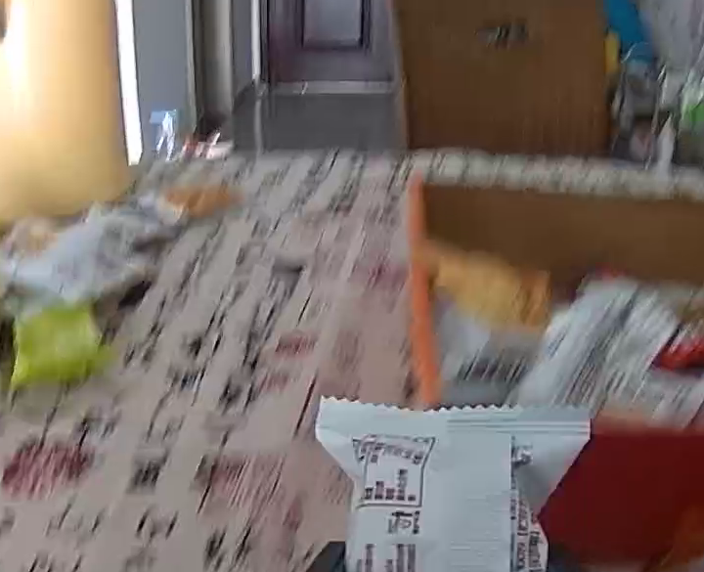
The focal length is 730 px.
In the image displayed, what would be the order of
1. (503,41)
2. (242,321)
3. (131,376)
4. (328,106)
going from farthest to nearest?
(328,106)
(503,41)
(242,321)
(131,376)

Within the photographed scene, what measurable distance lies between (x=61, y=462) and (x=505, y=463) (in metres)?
0.235

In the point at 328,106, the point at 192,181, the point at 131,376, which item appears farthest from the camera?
the point at 328,106

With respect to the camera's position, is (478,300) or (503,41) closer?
(478,300)

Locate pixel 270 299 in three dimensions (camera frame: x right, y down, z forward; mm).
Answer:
(-48, 8, 431)

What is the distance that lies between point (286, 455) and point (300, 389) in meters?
0.050

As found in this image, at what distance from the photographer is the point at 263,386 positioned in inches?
13.80

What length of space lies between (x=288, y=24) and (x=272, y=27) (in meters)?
0.110

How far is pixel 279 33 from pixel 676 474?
188.17 inches

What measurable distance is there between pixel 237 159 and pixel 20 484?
1.522 ft

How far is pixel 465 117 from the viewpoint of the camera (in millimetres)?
1180

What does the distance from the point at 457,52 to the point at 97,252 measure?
0.872 meters

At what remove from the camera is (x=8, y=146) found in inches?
21.15

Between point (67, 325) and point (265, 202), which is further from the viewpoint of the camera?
point (265, 202)

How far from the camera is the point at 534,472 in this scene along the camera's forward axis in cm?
13.5

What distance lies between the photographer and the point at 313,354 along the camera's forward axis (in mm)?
375

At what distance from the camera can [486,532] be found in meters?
0.125

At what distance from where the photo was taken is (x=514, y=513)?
0.126 meters

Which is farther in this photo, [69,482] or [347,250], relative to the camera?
[347,250]

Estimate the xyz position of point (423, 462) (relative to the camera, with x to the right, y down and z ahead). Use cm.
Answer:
(1.3, 3.3, 13.6)

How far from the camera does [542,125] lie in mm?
1206

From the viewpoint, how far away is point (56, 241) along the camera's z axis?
42.6 centimetres

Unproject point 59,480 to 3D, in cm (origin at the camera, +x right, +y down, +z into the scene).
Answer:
(-12.8, 7.9, 28.9)
